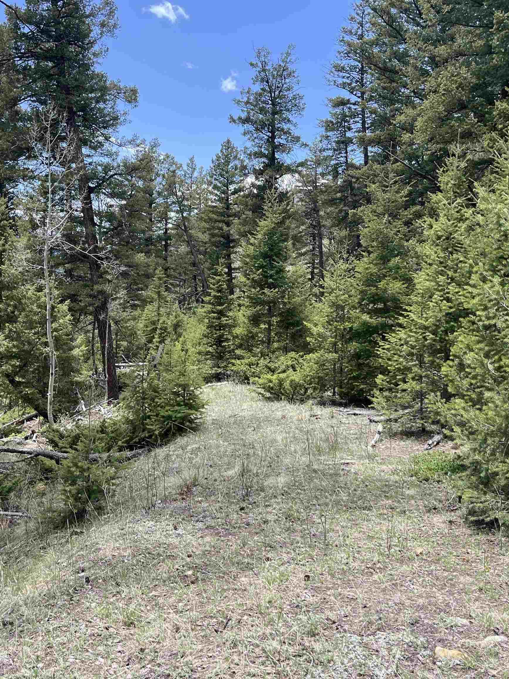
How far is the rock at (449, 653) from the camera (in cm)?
349.2
